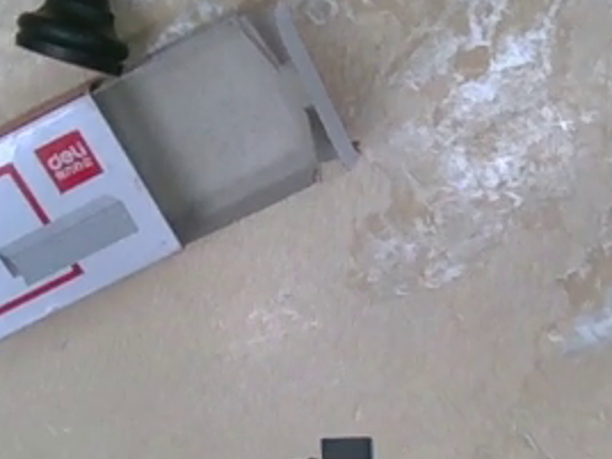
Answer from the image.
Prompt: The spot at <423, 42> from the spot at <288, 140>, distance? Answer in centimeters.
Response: 3.6 cm.

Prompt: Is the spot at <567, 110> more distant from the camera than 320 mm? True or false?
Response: False.

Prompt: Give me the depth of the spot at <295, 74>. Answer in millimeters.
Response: 212 mm.

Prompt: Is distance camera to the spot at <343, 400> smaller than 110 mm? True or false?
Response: False.

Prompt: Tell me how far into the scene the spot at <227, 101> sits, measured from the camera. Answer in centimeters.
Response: 21.3 cm.

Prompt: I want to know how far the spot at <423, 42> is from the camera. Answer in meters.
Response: 0.214 m.

